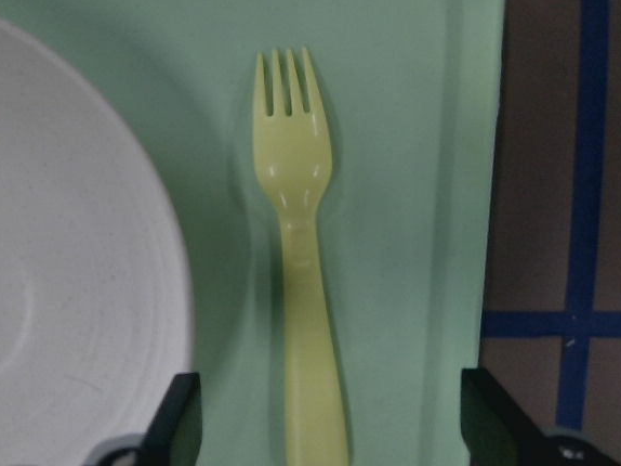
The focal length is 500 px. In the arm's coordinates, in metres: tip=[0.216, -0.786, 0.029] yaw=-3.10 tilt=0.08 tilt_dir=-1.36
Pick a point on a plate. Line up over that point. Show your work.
Plate: pixel (68, 320)
Spot straight below the gripper: (326, 370)
Error right in the image ~ -0.091 m
Error up in the image ~ 0.020 m
Image right, in the arm's axes = (cos(yaw), sin(yaw)) = (cos(-3.10), sin(-3.10)) = (-0.999, -0.042)
Image up, in the arm's axes = (-sin(yaw), cos(yaw)) = (0.042, -0.999)
Move = error right * image right + error up * image up = -0.091 * (-0.999, -0.042) + 0.020 * (0.042, -0.999) = (0.092, -0.016) m
Target = tip + move = (0.216, -0.786) + (0.092, -0.016) = (0.308, -0.802) m
Distance to move = sqrt(0.092**2 + (-0.016)**2) = 0.093 m
Lined up already (within 0.02 m)? 0.093 >= 0.02, so no
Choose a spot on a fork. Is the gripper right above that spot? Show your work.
Fork: pixel (292, 149)
Spot straight below the gripper: (326, 370)
Error right in the image ~ -0.011 m
Error up in the image ~ 0.078 m
Image right, in the arm's axes = (cos(yaw), sin(yaw)) = (cos(-3.10), sin(-3.10)) = (-0.999, -0.042)
Image up, in the arm's axes = (-sin(yaw), cos(yaw)) = (0.042, -0.999)
Move = error right * image right + error up * image up = -0.011 * (-0.999, -0.042) + 0.078 * (0.042, -0.999) = (0.014, -0.077) m
Target = tip + move = (0.216, -0.786) + (0.014, -0.077) = (0.230, -0.863) m
Distance to move = sqrt(0.014**2 + (-0.077)**2) = 0.078 m
Lined up (within 0.02 m)? 0.078 >= 0.02, so no
